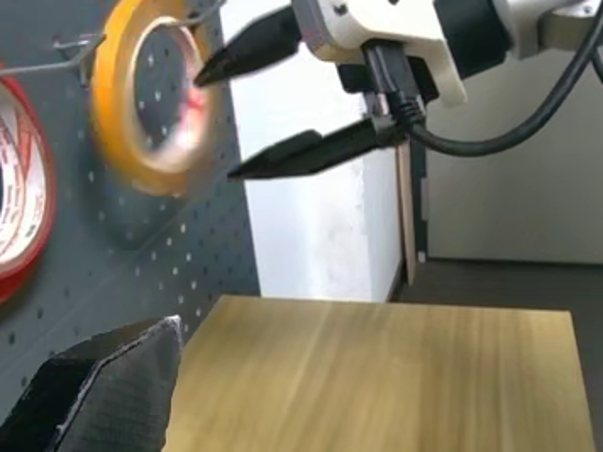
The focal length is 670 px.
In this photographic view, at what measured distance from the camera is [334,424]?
399mm

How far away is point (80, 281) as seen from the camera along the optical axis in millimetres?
372

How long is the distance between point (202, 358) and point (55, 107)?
0.673ft

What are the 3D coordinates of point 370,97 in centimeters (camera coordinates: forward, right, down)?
(27.0, 2.7, -5.1)

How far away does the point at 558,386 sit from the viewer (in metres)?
0.417

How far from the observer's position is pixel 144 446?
0.280 ft

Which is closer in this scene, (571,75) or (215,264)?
(571,75)

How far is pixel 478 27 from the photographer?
0.937 ft

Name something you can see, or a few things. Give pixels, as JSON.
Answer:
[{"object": "grey door", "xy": [602, 141]}]

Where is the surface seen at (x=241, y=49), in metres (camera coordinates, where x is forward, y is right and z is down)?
(0.317, -0.028, -0.081)

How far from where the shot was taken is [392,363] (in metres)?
0.456

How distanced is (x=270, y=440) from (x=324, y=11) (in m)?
0.255

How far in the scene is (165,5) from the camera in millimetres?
361

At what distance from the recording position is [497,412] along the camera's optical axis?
39.8 cm

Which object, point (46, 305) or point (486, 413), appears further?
point (486, 413)

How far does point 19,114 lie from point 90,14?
0.364 ft

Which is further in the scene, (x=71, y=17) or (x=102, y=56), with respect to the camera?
(x=71, y=17)

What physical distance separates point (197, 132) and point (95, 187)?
6.6cm
